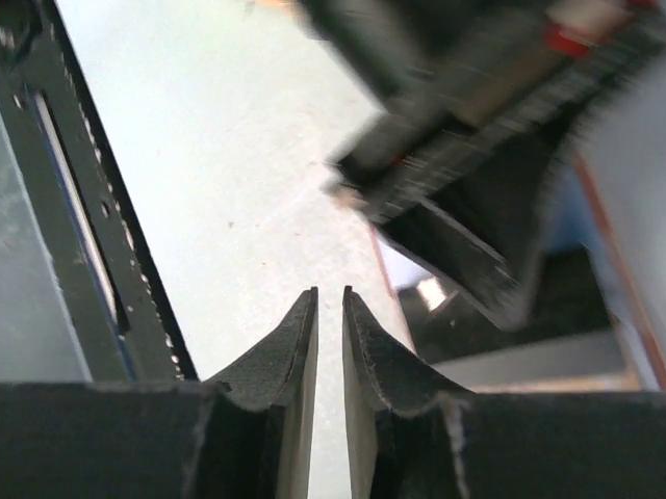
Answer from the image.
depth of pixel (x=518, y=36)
0.106 m
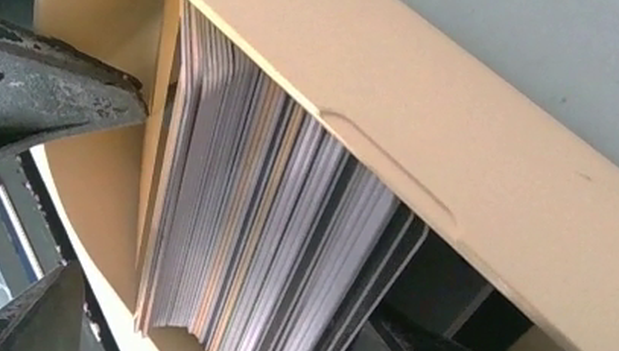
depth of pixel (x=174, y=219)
0.148 m
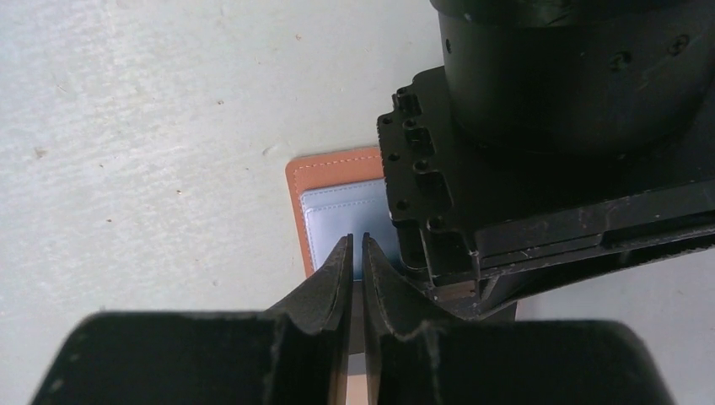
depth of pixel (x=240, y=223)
0.163 m
